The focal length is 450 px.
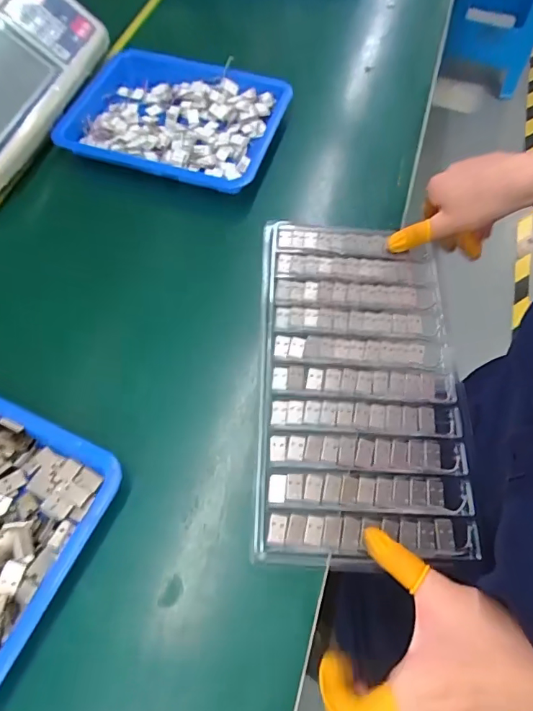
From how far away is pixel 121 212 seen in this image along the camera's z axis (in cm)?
47.9

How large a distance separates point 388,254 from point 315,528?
24.7cm

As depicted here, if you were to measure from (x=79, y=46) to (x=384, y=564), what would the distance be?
0.601m

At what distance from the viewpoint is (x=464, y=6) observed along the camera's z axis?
141.3 centimetres

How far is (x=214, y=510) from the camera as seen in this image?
320 millimetres

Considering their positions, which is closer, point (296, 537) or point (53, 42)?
point (296, 537)

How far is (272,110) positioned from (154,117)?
131 millimetres

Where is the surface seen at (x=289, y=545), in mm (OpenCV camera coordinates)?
(15, 128, 302)

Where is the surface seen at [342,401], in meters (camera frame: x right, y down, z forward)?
(0.059, 0.036, 0.350)

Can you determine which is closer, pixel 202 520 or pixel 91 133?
pixel 202 520

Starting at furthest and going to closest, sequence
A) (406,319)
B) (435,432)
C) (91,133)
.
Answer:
(91,133), (406,319), (435,432)

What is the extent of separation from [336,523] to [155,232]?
35.2cm

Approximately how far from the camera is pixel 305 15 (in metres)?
0.845

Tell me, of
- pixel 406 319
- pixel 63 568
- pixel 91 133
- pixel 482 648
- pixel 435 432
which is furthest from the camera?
pixel 91 133

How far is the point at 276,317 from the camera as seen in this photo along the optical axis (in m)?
0.380

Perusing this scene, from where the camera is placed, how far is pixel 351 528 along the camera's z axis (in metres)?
0.309

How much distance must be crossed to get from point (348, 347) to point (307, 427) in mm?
78

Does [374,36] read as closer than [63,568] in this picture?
No

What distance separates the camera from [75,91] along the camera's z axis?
1.629 ft

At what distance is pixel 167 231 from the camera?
0.488 m

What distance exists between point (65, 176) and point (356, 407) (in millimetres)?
379

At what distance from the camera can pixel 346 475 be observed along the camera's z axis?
325 mm

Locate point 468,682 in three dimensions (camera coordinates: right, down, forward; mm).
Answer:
(110, 179, 245)
